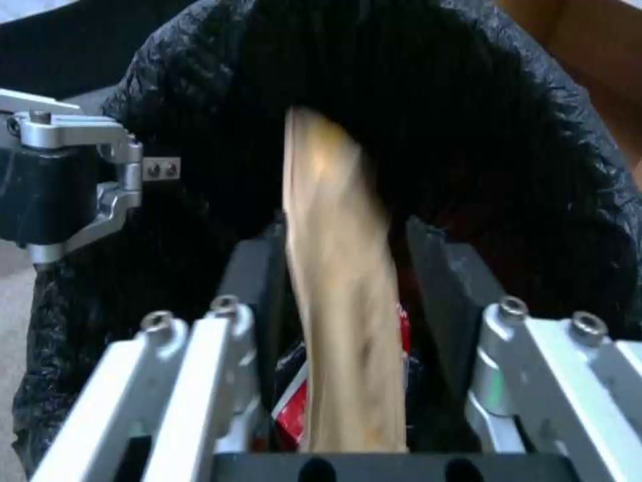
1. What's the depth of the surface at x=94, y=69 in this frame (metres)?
0.489 m, roughly.
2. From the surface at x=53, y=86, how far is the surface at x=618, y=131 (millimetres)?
Straight line: 1047 mm.
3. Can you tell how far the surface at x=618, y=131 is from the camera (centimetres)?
It's 69.2 cm away.
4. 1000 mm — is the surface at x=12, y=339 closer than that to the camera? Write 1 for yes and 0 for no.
1
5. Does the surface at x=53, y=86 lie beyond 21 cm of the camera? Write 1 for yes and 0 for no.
1
